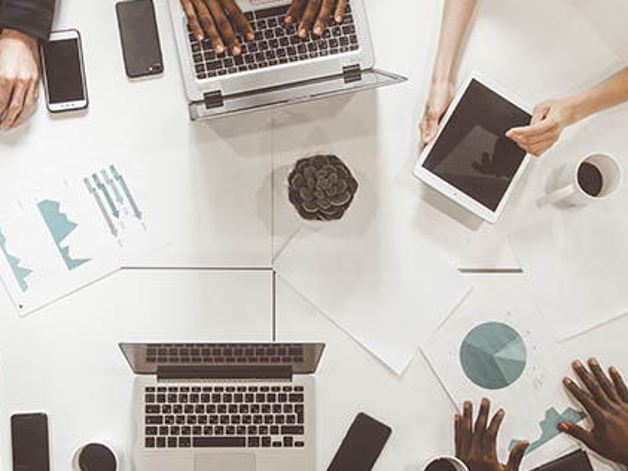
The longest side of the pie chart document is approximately 1 foot.
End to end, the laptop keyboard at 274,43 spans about 1 foot.
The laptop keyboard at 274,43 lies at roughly 5 feet from the camera.
